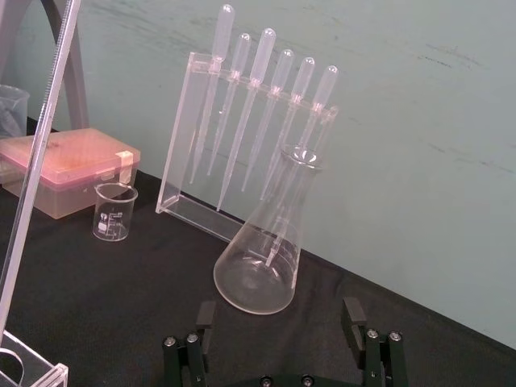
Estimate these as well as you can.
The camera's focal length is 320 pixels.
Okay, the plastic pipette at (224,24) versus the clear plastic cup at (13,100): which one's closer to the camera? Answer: the plastic pipette
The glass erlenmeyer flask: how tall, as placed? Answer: approximately 14.7 centimetres
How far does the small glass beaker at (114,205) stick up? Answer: approximately 4.7 centimetres
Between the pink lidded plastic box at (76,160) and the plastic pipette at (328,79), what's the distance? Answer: approximately 26.9 centimetres
